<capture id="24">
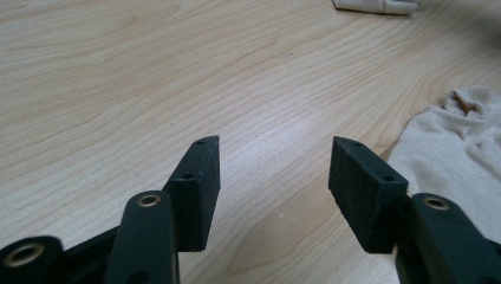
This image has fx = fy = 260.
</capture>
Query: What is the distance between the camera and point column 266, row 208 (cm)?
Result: 14.5
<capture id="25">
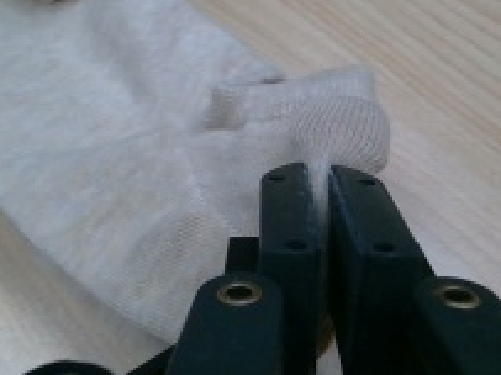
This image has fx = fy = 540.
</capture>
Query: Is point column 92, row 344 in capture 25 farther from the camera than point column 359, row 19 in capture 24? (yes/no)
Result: no
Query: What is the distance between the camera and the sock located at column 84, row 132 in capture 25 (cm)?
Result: 14.4
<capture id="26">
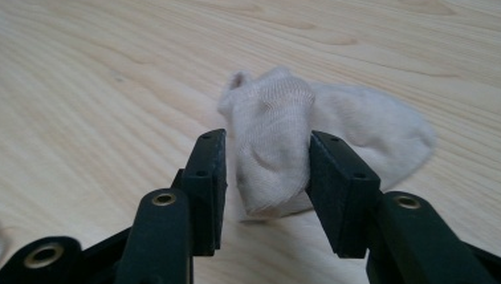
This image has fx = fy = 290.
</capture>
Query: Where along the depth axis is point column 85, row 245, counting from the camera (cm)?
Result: 13.8
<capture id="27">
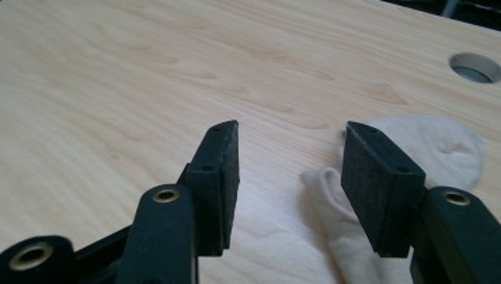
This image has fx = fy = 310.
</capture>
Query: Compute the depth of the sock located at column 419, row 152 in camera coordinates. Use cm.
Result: 22.1
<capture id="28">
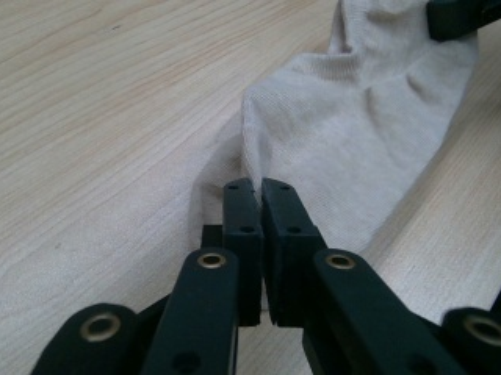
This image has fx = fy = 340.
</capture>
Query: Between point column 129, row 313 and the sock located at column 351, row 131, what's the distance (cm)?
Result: 14.1
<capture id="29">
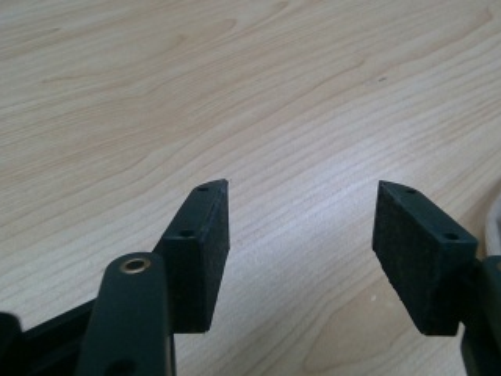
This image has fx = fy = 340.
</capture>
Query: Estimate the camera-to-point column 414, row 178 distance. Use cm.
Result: 17.2
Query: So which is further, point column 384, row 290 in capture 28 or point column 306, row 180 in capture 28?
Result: point column 306, row 180 in capture 28
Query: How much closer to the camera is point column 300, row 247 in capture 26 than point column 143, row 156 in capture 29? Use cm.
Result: 5.5
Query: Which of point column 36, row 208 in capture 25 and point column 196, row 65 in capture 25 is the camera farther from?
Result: point column 196, row 65 in capture 25
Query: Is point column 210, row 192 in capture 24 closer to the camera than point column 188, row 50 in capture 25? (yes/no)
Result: yes
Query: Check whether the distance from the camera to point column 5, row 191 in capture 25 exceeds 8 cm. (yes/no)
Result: yes
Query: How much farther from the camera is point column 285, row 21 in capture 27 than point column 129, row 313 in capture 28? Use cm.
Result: 28.9
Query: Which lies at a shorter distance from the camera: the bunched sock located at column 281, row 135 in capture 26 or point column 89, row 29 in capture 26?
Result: bunched sock located at column 281, row 135 in capture 26
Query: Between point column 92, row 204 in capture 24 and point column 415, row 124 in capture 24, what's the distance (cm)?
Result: 21.7
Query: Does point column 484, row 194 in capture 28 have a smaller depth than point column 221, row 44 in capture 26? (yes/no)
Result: yes
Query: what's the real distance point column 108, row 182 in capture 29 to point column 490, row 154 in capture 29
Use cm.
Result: 20.5
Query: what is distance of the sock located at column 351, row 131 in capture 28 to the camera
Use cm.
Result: 17.1
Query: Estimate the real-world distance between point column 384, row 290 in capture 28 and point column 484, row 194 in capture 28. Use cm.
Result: 15.2
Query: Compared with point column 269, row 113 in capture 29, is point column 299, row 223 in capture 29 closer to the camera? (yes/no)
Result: yes
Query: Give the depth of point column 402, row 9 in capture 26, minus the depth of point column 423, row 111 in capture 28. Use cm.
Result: 3.2
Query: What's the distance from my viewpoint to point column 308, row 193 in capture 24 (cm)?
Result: 15.3
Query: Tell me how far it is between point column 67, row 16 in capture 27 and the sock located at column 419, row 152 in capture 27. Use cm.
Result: 41.3
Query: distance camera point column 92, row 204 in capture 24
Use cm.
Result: 13.5
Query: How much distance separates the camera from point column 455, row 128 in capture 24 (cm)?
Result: 18.5
